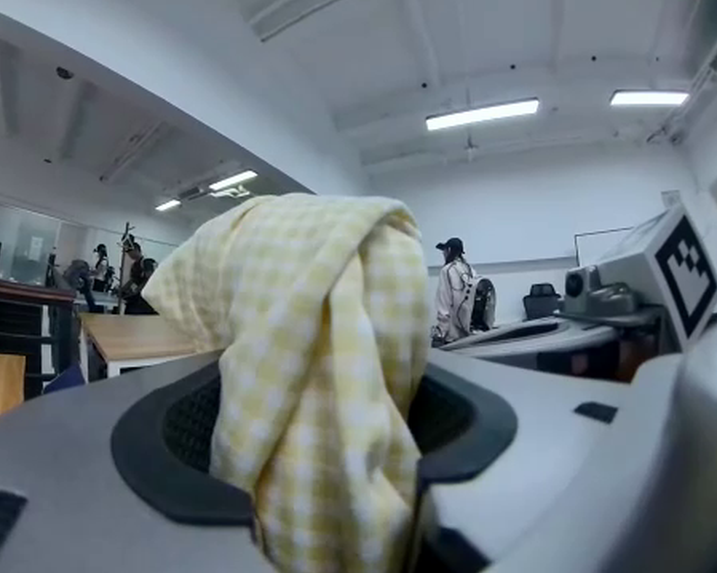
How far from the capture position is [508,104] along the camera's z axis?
5.644 feet

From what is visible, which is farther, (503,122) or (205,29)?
(503,122)

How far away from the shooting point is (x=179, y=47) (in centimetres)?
71.7

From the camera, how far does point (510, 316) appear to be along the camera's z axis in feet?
10.345

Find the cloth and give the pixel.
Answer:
[321,342]

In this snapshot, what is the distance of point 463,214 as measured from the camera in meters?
3.310

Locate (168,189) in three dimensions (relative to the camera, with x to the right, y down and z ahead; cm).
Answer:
(-434.4, -210.3, 415.0)

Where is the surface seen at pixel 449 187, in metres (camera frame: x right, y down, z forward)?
(1.400, -1.421, 3.349)

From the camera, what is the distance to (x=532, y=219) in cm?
299.9

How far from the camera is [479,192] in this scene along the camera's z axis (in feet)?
10.524

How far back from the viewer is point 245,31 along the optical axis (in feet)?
3.609

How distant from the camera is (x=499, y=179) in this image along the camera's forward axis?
3097mm

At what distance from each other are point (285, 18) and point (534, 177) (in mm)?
3644

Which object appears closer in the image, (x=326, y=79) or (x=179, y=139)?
(x=326, y=79)

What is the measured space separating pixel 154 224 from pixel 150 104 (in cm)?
525.0

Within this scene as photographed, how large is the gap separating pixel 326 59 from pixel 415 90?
1.088m

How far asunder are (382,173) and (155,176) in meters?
4.617

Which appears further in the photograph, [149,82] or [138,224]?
[138,224]
